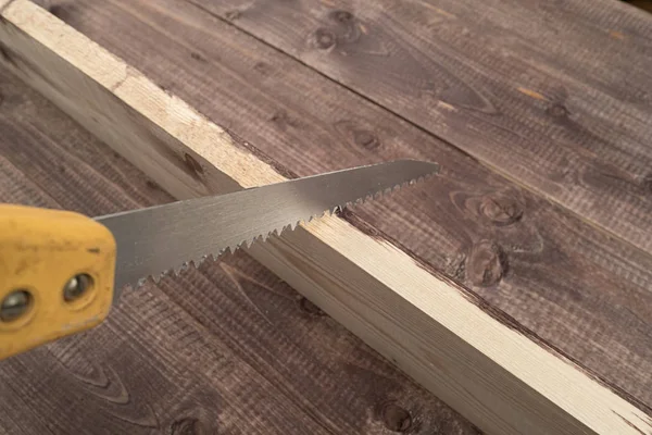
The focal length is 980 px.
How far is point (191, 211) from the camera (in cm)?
43.7
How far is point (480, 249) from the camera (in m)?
0.559
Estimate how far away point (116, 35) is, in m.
0.648
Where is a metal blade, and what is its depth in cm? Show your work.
Location: (239, 219)
Edge pixels: (118, 251), (431, 163)
Span in the image = √((431 - 118)² + (251 - 163)²) = 325 px
Physical span ≈ 15.0 cm
Depth = focal length · physical span / span in the image = 980 · 15.0 / 325 = 45.2 cm
